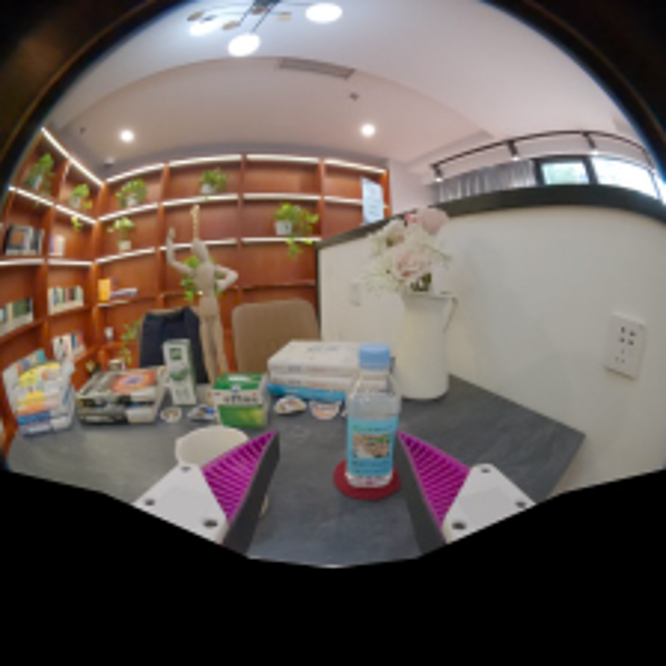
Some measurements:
What's farther from the viewpoint: the green carton at (239, 402) or the grey table at (328, 521)? Tell me briefly.
Answer: Probably the green carton.
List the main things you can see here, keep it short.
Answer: bottle, coaster, cup, mannequin, books, boxes, flowers, potted plants
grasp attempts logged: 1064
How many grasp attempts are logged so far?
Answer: 1064 grasp attempts
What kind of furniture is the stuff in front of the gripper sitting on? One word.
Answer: Table
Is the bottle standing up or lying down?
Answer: The bottle is standing upright.
